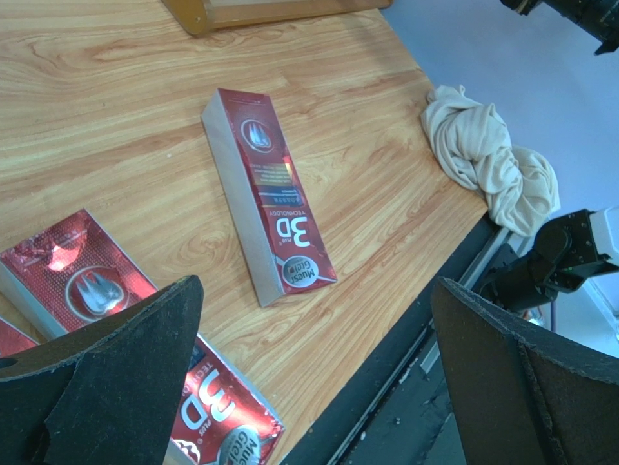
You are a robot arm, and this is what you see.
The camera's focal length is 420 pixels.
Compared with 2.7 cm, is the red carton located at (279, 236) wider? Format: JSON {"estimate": true}
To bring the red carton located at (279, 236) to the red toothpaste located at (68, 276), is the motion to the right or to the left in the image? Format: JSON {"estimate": "left"}
